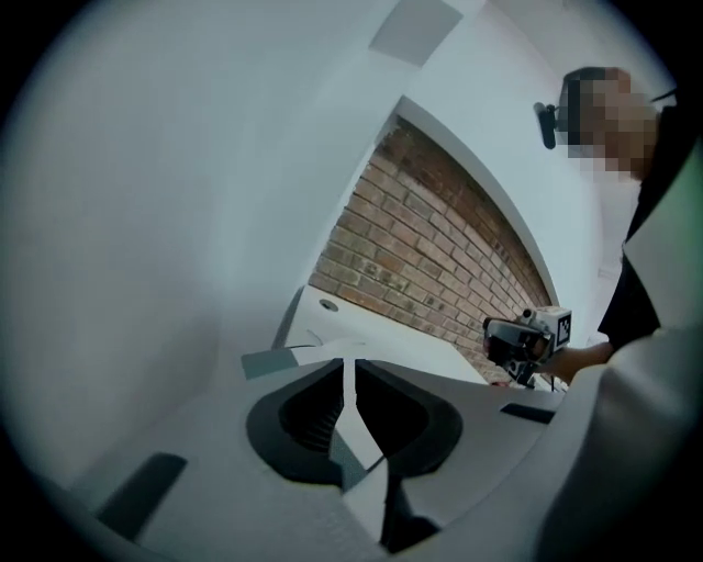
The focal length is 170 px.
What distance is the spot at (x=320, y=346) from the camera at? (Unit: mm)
It's roughly 313 millimetres from the lens.
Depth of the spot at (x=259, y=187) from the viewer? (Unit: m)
The depth is 0.266 metres.
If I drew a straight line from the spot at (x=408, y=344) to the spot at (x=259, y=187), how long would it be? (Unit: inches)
It comes to 24.0 inches.
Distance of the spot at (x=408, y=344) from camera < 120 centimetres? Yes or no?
yes
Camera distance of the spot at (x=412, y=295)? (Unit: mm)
It's about 662 millimetres away.
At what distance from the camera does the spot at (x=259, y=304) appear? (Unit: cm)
I'd say 36.6 centimetres.
